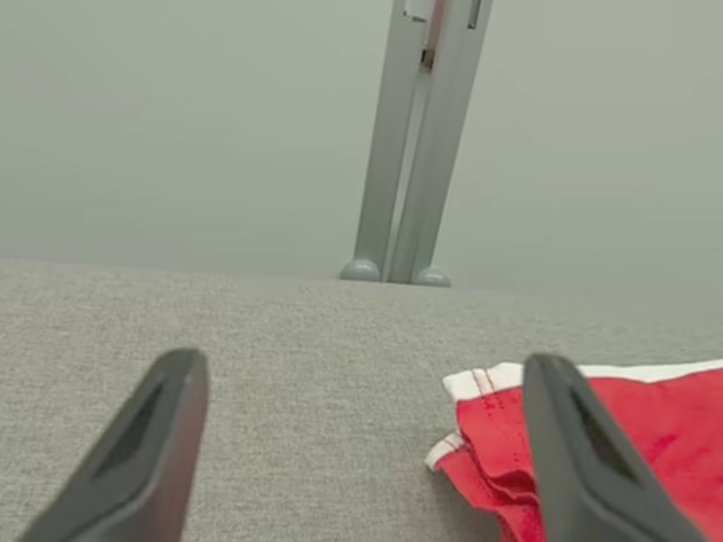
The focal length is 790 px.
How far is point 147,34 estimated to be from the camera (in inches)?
25.69

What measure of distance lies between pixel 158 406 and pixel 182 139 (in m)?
0.633

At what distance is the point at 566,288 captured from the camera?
0.816 m

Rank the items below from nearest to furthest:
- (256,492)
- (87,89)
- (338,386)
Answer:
1. (256,492)
2. (338,386)
3. (87,89)

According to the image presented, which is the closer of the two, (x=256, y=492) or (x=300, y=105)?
(x=256, y=492)

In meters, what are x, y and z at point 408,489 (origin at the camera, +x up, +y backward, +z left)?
(-0.079, -0.280, -0.017)

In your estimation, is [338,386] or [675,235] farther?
[675,235]

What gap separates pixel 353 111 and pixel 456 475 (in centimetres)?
50.1

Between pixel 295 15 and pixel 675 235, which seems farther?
pixel 675 235

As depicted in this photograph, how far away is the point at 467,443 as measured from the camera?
10.65 inches

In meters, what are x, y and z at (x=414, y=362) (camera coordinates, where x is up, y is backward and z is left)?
(-0.043, -0.364, -0.025)

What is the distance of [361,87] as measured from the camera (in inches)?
27.62

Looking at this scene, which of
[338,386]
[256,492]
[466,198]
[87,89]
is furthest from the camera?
[466,198]

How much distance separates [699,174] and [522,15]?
0.245 m

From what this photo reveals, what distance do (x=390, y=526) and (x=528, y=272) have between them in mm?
568

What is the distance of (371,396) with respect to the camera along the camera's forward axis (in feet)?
1.087

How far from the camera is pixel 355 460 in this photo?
291mm

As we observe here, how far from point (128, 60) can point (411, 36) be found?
0.784 ft

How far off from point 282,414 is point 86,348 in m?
0.093

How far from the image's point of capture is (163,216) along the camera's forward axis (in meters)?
0.723

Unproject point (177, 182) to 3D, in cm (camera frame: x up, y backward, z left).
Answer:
(8.0, -71.2, 16.5)

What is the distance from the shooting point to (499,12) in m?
0.684

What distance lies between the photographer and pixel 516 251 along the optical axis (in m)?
0.789
